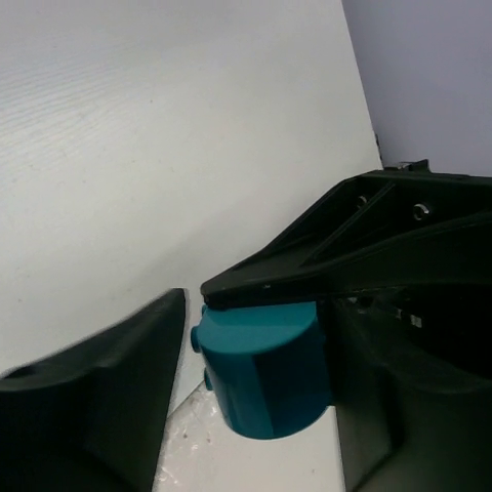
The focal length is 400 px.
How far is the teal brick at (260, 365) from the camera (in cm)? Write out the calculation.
Real span ≈ 3.9 cm
Opposite edges: (254, 306), (269, 439)
Apparent span = √((269 - 254)² + (439 - 306)²) = 134 px
Distance = focal length × real span / apparent span = 400 × 3.9 / 134 = 11.6 cm
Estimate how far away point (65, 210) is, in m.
0.335
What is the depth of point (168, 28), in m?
0.392
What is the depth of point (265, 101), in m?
0.497
